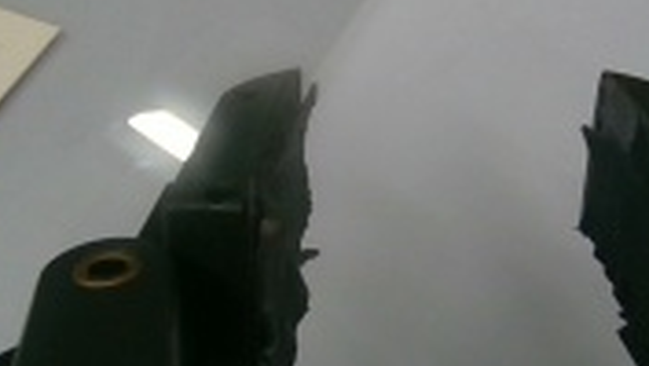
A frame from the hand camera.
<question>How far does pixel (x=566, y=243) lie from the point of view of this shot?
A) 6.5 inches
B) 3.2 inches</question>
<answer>A</answer>
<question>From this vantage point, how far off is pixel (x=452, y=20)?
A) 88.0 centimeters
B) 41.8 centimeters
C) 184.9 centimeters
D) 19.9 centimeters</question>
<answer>D</answer>
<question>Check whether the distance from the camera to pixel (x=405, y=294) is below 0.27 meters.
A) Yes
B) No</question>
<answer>A</answer>
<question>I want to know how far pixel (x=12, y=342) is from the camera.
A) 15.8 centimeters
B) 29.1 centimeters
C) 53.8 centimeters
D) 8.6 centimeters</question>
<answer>A</answer>
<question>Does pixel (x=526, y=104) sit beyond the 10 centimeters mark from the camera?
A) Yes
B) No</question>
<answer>A</answer>
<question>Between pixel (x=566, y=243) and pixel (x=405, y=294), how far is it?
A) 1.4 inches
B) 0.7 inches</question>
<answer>A</answer>
